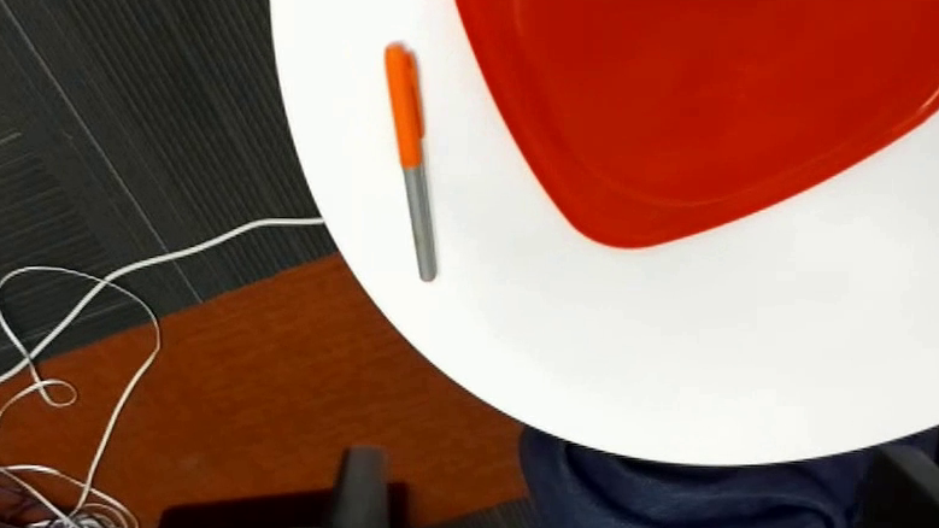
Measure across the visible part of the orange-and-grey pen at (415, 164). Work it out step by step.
Actual size ≈ 14.3 cm
Edge pixels: (397, 42), (433, 278)
Size in pixels = √((433 - 397)² + (278 - 42)²) = 239 px
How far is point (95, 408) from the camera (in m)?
1.470
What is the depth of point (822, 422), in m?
0.644
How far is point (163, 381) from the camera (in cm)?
144.5
